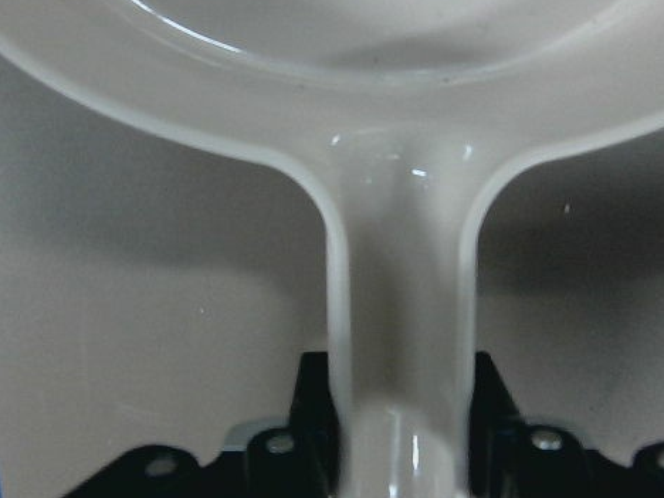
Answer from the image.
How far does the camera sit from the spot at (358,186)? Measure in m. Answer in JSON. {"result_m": 0.148}
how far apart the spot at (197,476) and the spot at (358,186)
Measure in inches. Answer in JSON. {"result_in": 2.9}
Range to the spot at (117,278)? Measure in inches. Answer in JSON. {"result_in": 8.1}
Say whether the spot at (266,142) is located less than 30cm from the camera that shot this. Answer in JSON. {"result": true}
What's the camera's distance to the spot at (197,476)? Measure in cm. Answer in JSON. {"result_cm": 10.0}
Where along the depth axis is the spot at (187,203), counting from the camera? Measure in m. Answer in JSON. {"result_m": 0.201}
